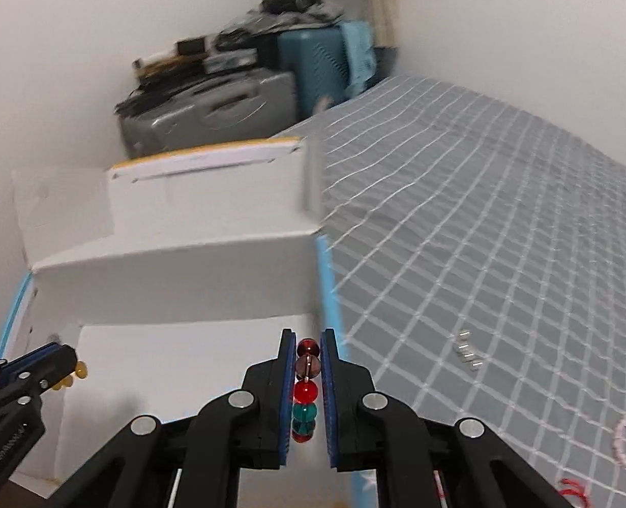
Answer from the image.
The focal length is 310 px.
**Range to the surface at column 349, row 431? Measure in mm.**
~66 mm.

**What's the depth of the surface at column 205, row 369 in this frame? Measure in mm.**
~303 mm.

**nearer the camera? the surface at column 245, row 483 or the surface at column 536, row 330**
The surface at column 245, row 483.

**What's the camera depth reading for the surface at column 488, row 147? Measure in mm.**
~706 mm.

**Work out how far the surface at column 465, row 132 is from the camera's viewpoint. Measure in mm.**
~752 mm.

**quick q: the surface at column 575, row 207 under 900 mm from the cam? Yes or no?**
Yes.

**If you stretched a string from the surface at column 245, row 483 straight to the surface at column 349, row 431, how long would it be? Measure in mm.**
~234 mm.

